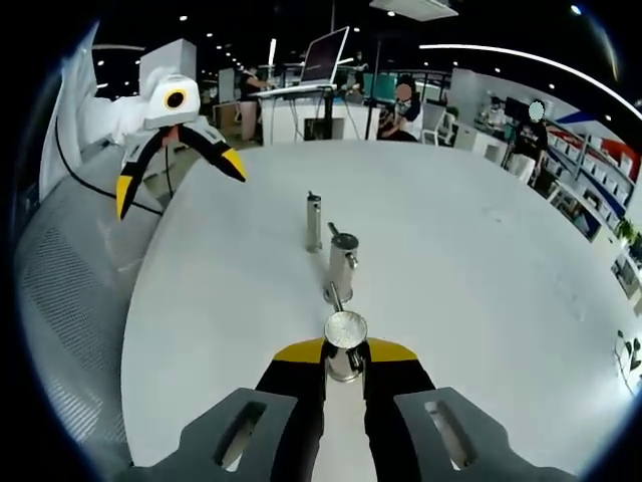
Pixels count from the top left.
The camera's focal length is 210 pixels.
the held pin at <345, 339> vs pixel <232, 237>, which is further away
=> Pixel <232, 237>.
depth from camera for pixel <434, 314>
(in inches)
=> About 6.9 in.
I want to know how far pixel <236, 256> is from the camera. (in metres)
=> About 0.217 m.
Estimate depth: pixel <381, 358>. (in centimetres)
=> About 8.5 cm.
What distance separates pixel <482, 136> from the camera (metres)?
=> About 2.298 m.
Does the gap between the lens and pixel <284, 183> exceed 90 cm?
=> No.
